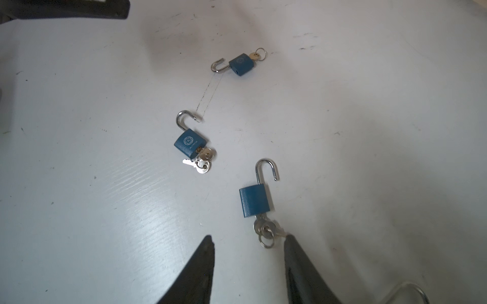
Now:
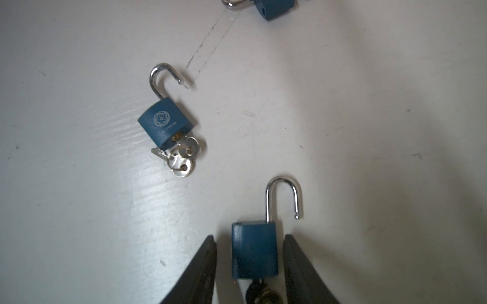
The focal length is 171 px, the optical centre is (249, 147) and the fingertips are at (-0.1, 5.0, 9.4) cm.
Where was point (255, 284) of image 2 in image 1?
[258, 217]
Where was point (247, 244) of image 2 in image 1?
[249, 197]
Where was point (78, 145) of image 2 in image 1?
[136, 167]
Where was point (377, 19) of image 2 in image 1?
[302, 65]
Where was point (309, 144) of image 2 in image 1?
[276, 139]
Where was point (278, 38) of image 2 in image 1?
[247, 85]
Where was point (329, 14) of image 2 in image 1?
[274, 67]
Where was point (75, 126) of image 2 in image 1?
[132, 157]
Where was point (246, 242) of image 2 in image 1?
[248, 196]
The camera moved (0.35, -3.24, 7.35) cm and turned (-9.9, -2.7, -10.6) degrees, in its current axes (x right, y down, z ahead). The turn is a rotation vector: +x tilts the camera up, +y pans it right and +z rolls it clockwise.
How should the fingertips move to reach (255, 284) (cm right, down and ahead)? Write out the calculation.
In image 1: (258, 217)
Lens distortion: small
Without the rotation = (258, 217) rotated by (9.9, 2.7, 10.6) degrees = (256, 186)
Shift in y = 186 − 284 = -98 px
Pixels from centre = 186 − 147 = 39 px
Depth = (focal length × move down − pixels from centre × move ahead) ÷ shift = (171 × (-3.24) − 39 × 7.35) ÷ (-98) = (-554.04 − 286.65) ÷ (-98) = -840.69 ÷ (-98) = 8.6 cm
Right of the camera ≈ 0.3 cm
Down from the camera ≈ 6.5 cm
From the fingertips = (right, down, depth) − fingertips = (0.3, 6.5, 8.6) − (-0.1, 5.0, 9.4) = (0.4, 1.5, -0.8) cm
Between the fingers? yes
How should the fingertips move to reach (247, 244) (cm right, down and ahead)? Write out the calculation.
In image 1: (249, 197)
Lens distortion: small
Without the rotation = (249, 197) rotated by (9.9, 2.7, 10.6) degrees = (251, 166)
Shift in y = 166 − 244 = -78 px
Pixels from centre = 166 − 147 = 19 px
Depth = (focal length × move down − pixels from centre × move ahead) ÷ shift = (171 × (-3.24) − 19 × 7.35) ÷ (-78) = (-554.04 − 139.65) ÷ (-78) = -693.69 ÷ (-78) = 8.9 cm
Right of the camera ≈ -0.1 cm
Down from the camera ≈ 4.7 cm
From the fingertips = (right, down, depth) − fingertips = (-0.1, 4.7, 8.9) − (-0.1, 5.0, 9.4) = (0.0, -0.3, -0.5) cm
Between the fingers? yes
